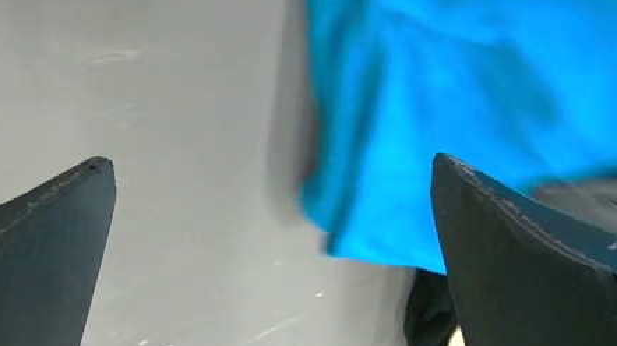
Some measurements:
Tell me the sideways offset of the blue cloth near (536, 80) relative to the end effector. (Unit: inches) 5.0 to the right
Tell me how much farther the gripper must advance to line up with the blue cloth. (Unit: inches) Leave out the unit. 3.7
